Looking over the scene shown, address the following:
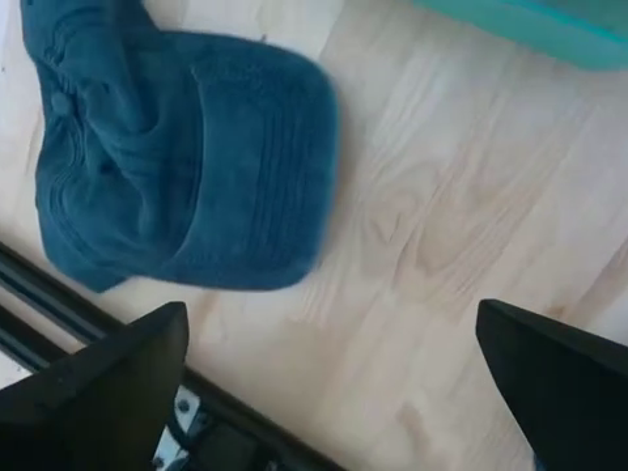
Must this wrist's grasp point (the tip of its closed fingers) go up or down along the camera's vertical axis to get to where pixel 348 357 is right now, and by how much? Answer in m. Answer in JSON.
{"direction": "down", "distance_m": 0.058}

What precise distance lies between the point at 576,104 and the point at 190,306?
0.258 m

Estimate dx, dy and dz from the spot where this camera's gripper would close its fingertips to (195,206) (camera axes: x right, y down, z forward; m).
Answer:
(-0.070, -0.037, 0.124)

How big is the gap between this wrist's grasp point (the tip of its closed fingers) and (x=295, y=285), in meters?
0.162

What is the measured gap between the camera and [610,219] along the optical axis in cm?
21.8

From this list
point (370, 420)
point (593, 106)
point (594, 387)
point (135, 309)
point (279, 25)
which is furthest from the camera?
point (135, 309)

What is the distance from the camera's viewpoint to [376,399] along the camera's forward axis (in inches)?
10.66

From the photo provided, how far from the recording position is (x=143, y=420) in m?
0.079

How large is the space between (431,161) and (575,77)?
0.076 m

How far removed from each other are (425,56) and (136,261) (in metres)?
0.204

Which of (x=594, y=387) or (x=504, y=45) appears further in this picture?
(x=504, y=45)

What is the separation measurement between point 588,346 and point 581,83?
0.180m

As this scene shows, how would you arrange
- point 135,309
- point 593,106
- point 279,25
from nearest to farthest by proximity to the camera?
point 593,106 < point 279,25 < point 135,309

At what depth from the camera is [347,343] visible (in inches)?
10.58

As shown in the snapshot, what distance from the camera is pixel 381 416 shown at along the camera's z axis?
27.2 cm

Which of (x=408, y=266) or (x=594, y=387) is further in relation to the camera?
(x=408, y=266)

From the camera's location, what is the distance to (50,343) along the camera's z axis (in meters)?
0.329

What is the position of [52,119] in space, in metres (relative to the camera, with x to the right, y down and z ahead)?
(-0.181, -0.080, 0.282)

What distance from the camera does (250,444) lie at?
0.248 metres

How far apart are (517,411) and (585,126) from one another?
0.572ft

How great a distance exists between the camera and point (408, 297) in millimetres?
253

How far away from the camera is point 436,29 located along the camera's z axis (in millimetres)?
223

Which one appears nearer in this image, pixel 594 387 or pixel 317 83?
pixel 594 387

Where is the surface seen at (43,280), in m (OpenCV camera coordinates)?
(-0.212, 0.035, 0.317)

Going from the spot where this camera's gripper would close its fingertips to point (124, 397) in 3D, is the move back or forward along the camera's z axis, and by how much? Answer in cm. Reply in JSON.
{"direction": "back", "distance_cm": 3.7}

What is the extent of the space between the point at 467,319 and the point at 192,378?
0.191 m

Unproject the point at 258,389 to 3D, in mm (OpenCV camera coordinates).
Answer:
(-39, 108, 293)
